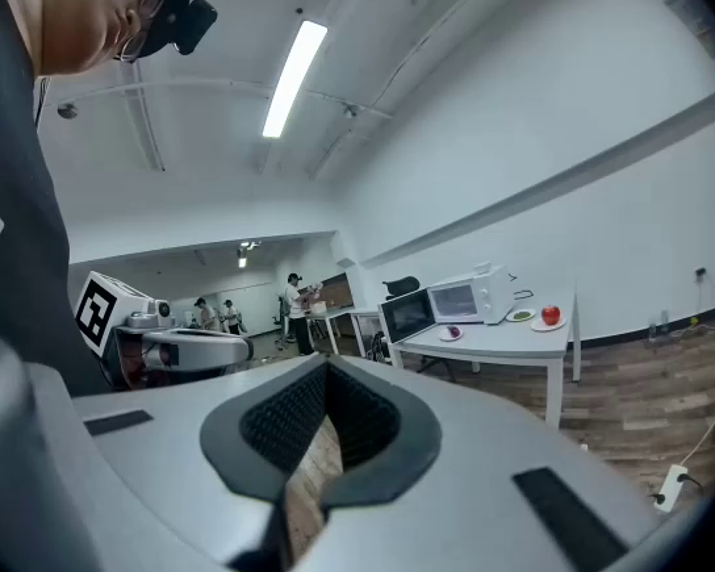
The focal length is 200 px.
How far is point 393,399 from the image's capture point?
70mm

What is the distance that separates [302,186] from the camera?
311.2cm

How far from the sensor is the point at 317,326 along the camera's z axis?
4.92 meters

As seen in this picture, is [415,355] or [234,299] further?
[234,299]

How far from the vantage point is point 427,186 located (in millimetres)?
2054

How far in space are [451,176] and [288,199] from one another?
242.2 cm

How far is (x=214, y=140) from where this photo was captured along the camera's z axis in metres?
1.81

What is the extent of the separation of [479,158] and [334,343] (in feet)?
11.30

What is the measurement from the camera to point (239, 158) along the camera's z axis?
92.30 inches

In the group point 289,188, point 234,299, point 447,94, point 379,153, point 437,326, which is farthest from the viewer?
point 234,299

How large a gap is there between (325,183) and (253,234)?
172.8 centimetres

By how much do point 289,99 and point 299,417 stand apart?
2145mm

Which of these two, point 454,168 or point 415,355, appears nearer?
point 454,168

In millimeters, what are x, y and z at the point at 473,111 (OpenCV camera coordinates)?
(1173, -1608, 1355)

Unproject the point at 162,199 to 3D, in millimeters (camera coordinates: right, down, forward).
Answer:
(-2668, -1138, 1803)

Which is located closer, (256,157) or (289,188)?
(256,157)

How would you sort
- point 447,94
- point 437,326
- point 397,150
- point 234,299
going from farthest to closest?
1. point 234,299
2. point 397,150
3. point 447,94
4. point 437,326

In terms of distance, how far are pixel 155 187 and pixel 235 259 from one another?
334.6 cm

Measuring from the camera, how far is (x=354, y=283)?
3585mm

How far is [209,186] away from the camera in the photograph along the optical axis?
2207 millimetres

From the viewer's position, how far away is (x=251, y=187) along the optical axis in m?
2.58

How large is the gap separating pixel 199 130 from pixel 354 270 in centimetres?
315.7

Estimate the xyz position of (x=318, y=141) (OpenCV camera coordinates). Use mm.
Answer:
(-546, -2182, 2496)
